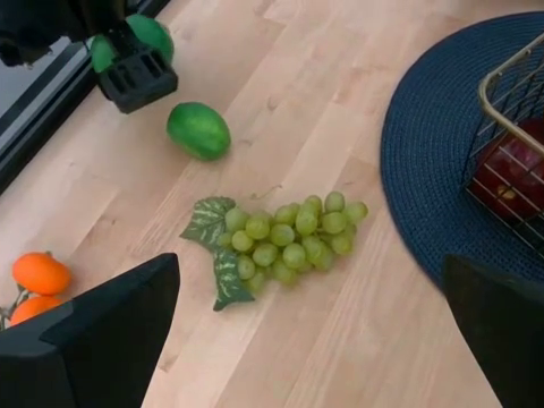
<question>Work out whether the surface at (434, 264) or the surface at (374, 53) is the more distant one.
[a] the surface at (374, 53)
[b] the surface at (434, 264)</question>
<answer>a</answer>
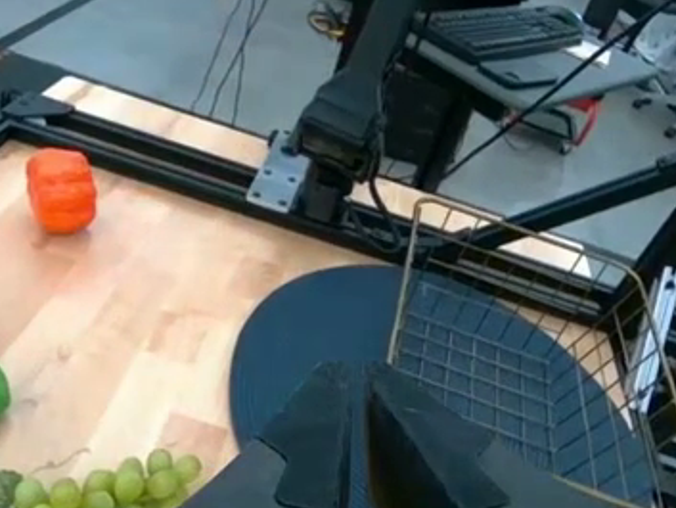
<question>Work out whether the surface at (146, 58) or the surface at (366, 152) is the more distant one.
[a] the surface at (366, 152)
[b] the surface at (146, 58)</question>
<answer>b</answer>
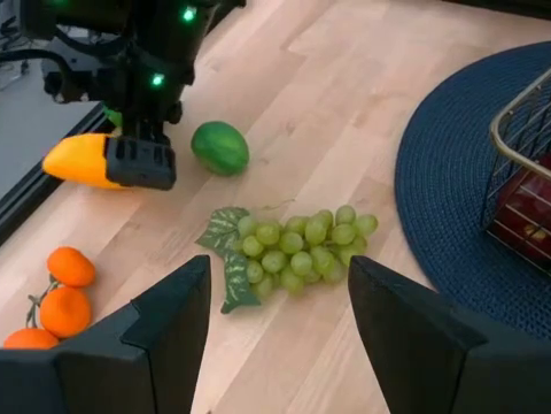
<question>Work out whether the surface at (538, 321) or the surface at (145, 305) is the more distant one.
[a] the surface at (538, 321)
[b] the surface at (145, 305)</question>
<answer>a</answer>
